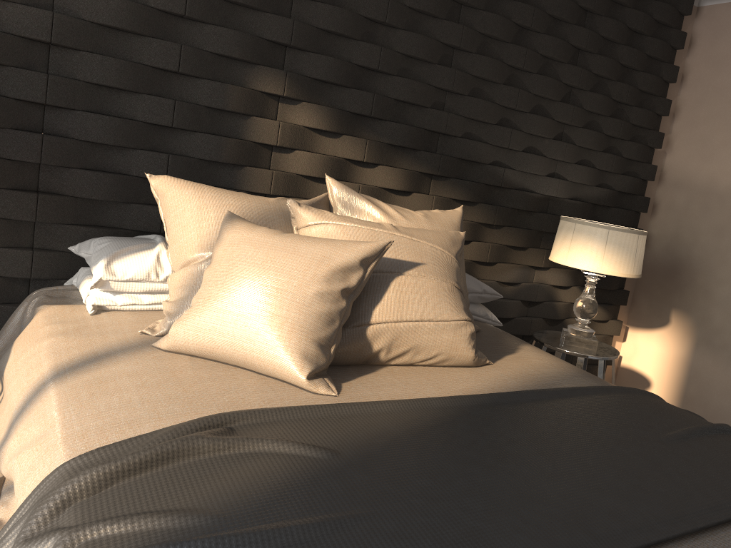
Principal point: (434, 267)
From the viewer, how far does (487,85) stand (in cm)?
309

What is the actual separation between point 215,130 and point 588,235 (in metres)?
1.71

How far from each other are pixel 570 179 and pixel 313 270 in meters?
2.24

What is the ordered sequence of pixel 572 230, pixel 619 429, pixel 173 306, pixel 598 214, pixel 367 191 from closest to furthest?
pixel 619 429 → pixel 173 306 → pixel 367 191 → pixel 572 230 → pixel 598 214

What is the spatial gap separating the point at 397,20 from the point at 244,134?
84cm

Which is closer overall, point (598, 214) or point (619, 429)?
point (619, 429)

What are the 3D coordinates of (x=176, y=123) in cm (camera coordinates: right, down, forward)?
(-95, -53, 232)

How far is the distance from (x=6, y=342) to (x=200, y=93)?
1.08m

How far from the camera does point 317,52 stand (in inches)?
102

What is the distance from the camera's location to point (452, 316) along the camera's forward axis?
1.88 m

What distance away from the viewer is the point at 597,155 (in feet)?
11.8

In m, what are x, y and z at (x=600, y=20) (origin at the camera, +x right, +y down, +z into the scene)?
(0.90, -1.34, 3.39)

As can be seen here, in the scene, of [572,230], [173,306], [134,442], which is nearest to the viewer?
[134,442]

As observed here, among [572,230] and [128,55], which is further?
[572,230]

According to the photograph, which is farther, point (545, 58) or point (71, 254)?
point (545, 58)

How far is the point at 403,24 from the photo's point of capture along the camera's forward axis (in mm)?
2755

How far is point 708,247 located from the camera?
3.73 metres

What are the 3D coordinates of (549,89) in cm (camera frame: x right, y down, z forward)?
(60, -93, 326)

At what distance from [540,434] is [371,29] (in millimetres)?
1938

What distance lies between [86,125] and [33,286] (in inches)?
23.6

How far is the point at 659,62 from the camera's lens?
3.73 m

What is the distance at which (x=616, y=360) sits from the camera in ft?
13.8

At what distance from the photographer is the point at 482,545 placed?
3.30 ft
